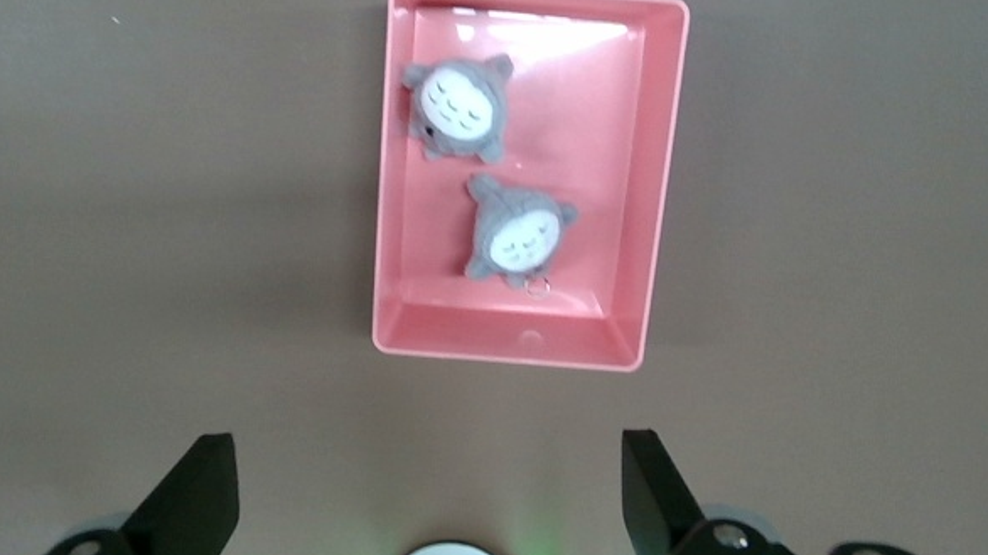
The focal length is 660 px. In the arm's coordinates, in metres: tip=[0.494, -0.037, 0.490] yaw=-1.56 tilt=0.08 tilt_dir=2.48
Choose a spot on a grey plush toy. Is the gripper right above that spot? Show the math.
Grey plush toy: pixel (459, 93)
Spot straight below the gripper: (481, 178)
Offset right in the image ≈ -0.017 m
Offset up in the image ≈ 0.081 m
Image right, in the arm's axes = (cos(yaw), sin(yaw)) = (cos(-1.56), sin(-1.56)) = (0.011, -1.000)
Image up, in the arm's axes = (-sin(yaw), cos(yaw)) = (1.000, 0.011)
Move = offset right * image right + offset up * image up = -0.017 * (0.011, -1.000) + 0.081 * (1.000, 0.011) = (0.081, 0.018) m
Target = tip + move = (0.494, -0.037) + (0.081, 0.018) = (0.575, -0.019) m
Distance to move = sqrt(0.081^2 + 0.018^2) = 0.083 m
Lined up (within 0.02 m)? 0.083 >= 0.02, so no
